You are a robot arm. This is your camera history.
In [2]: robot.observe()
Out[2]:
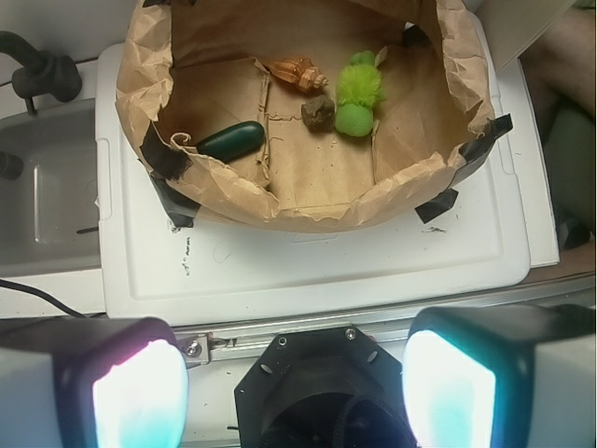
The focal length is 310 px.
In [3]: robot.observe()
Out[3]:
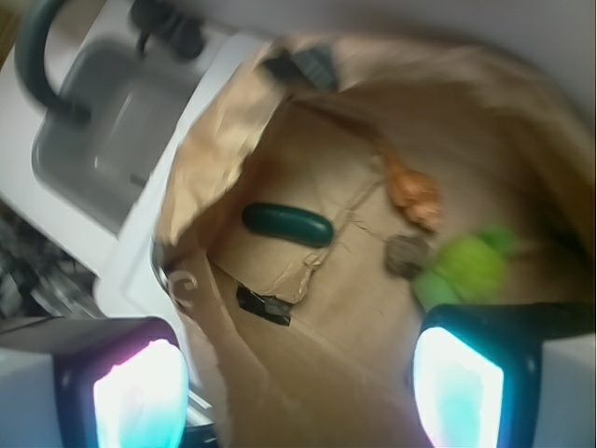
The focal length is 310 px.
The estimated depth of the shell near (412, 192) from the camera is 216mm.
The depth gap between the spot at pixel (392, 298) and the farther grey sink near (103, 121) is 73mm.
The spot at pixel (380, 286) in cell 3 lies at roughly 242mm from the camera.
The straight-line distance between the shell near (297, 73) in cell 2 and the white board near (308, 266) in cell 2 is 181mm.
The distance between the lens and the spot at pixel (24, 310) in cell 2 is 309mm.
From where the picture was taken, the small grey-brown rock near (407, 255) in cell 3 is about 212mm away.
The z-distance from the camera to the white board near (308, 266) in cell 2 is 292mm.
